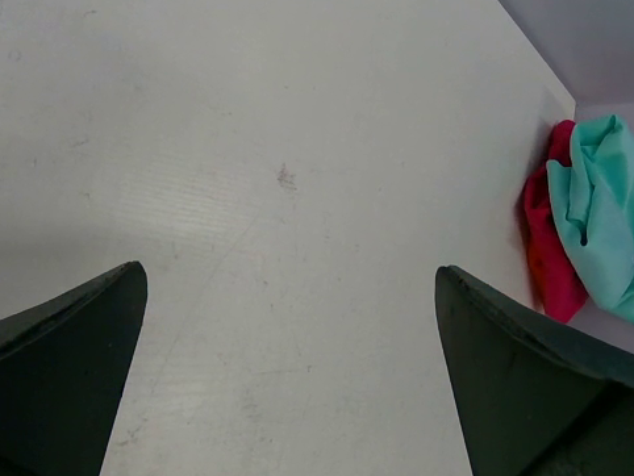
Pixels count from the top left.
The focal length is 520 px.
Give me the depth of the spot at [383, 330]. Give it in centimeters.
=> 43.6 centimeters
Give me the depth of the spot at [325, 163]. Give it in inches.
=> 14.0 inches
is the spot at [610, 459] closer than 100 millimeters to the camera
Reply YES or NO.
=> YES
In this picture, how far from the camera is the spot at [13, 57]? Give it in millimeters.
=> 201 millimeters
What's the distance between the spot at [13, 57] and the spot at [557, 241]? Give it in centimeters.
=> 61.3 centimeters
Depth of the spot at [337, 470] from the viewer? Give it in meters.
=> 0.406 meters
